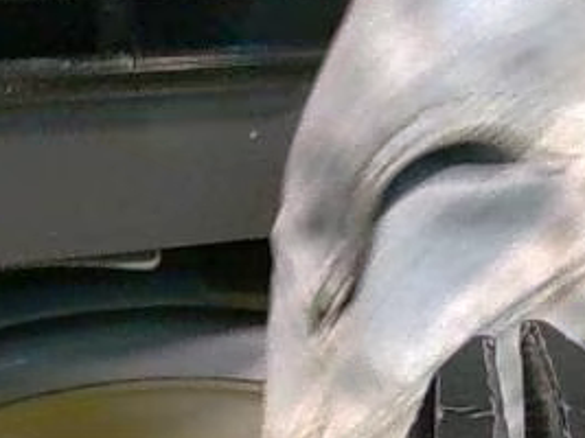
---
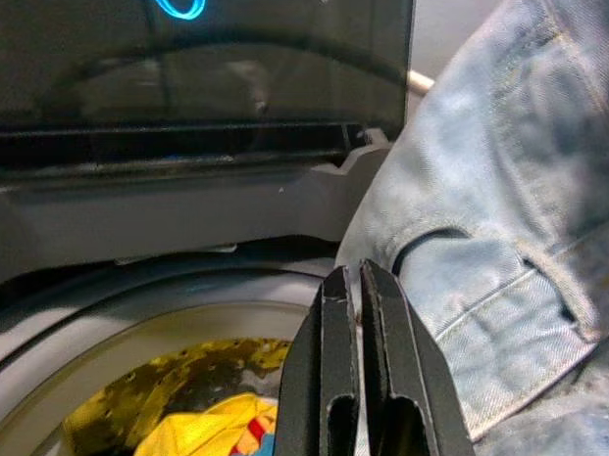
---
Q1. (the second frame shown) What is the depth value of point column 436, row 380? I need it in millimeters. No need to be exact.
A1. 73 millimeters

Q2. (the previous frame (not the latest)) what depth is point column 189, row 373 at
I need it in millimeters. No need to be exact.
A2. 396 millimeters

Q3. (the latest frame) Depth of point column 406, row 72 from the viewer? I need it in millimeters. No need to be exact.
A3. 375 millimeters

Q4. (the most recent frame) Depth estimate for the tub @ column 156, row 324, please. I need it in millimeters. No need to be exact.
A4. 363 millimeters

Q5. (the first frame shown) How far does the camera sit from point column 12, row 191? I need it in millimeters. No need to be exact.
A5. 332 millimeters

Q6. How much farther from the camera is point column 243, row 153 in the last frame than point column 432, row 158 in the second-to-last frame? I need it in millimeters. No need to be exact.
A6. 139 millimeters

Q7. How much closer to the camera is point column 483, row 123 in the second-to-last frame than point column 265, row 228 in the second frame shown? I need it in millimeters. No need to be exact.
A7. 160 millimeters

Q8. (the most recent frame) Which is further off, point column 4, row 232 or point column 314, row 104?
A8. point column 314, row 104

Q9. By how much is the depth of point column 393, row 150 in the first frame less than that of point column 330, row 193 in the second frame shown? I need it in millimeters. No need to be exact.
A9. 149 millimeters

